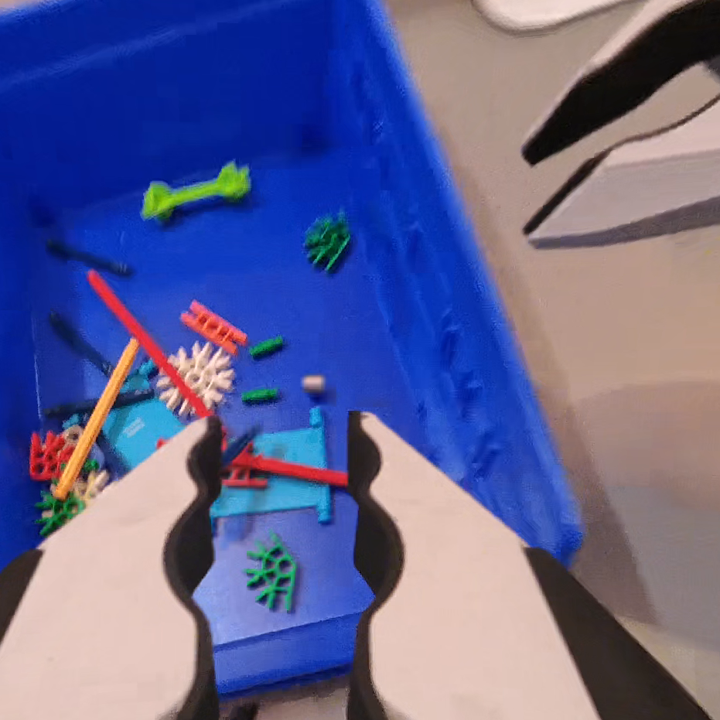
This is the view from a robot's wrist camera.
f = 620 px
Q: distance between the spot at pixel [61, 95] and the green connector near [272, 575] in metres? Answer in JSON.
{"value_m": 0.251}
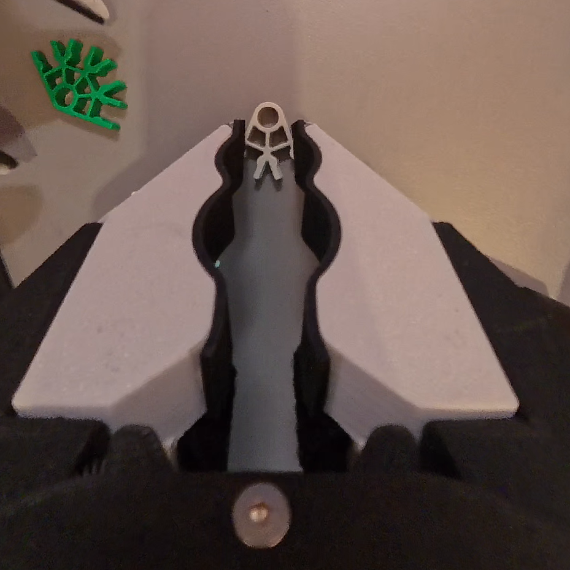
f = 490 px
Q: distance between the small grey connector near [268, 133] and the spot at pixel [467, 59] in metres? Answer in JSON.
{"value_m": 0.065}
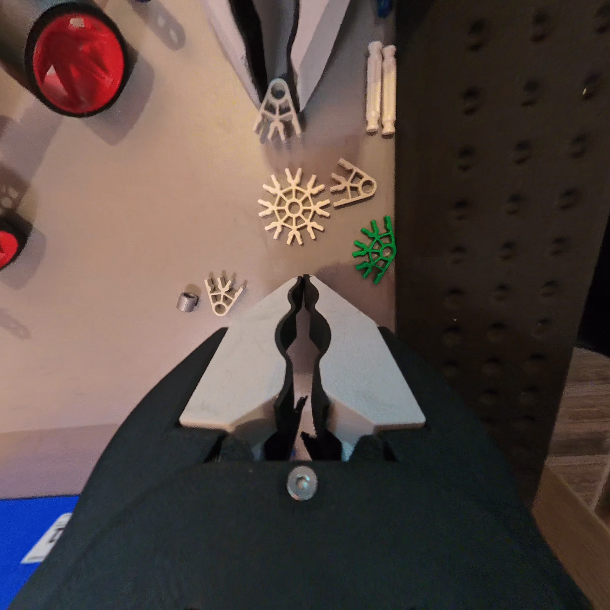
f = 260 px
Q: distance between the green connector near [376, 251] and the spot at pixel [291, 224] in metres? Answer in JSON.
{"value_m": 0.050}
